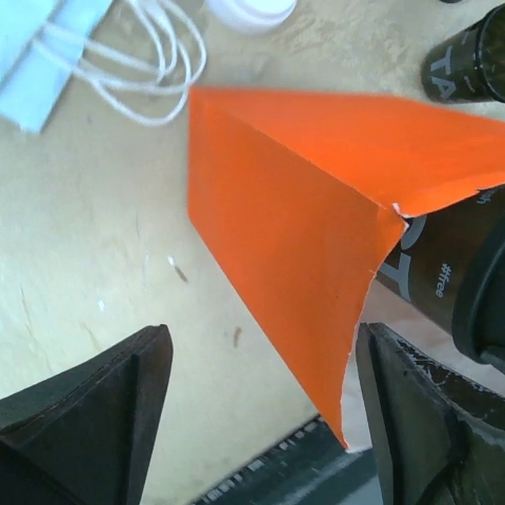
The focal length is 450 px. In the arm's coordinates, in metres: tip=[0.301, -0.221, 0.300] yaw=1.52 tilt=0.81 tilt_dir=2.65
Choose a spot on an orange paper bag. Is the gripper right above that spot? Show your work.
Orange paper bag: at (318, 165)
Going straight down, the gripper lands at: (149, 249)
Error right in the picture ~ 0.037 m
Error up in the picture ~ 0.058 m
Picture right, in the arm's axes = (cos(yaw), sin(yaw)) = (cos(1.52), sin(1.52)) = (0.051, 0.999)
Picture up, in the arm's axes = (-sin(yaw), cos(yaw)) = (-0.999, 0.051)
Move = error right * picture right + error up * picture up = 0.037 * (0.051, 0.999) + 0.058 * (-0.999, 0.051) = (-0.056, 0.040) m
Goal = tip + move = (0.301, -0.221) + (-0.056, 0.040) = (0.245, -0.181) m
Distance to move = sqrt((-0.056)**2 + 0.040**2) = 0.069 m
Lined up (within 0.02 m)? 0.069 >= 0.02, so no
